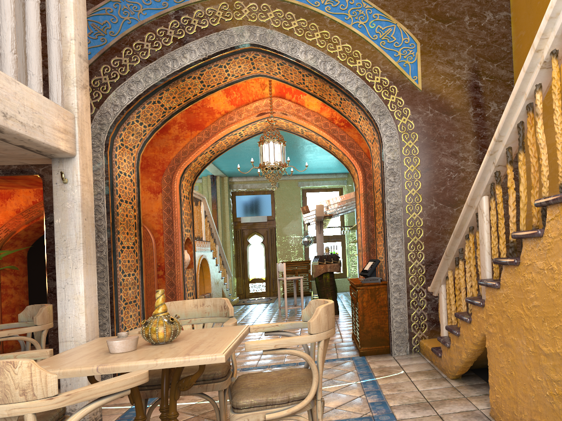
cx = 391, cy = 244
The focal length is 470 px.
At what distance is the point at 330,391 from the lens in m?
5.06

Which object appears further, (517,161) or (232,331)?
(517,161)

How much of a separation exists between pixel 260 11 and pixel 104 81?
2.23 metres

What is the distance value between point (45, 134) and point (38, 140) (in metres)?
0.11

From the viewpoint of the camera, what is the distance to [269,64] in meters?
6.89

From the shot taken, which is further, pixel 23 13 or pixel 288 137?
pixel 288 137

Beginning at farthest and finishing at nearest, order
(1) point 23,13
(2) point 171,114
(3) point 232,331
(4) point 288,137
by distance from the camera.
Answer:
(4) point 288,137 > (2) point 171,114 > (1) point 23,13 > (3) point 232,331

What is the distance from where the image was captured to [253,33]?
6290mm

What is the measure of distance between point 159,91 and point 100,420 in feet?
13.9

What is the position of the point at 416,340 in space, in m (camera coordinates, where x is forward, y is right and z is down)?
(6.68, 0.35, 1.38)

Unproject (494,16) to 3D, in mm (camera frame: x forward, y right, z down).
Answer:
(6973, 1441, -3402)

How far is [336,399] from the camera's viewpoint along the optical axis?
188 inches

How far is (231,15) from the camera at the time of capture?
6.32 metres

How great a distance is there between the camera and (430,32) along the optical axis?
22.3ft

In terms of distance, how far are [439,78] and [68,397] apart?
20.0 ft

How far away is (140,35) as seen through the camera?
614 cm

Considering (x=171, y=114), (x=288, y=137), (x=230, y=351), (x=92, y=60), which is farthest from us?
(x=288, y=137)

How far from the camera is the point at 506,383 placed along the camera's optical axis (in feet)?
12.0

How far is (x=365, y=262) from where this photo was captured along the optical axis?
382 inches

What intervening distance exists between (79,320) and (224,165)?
450 inches

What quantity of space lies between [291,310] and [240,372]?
21.5 feet

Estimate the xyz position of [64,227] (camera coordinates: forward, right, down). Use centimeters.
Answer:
(401, -283, -14)

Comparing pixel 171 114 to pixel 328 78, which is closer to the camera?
pixel 328 78
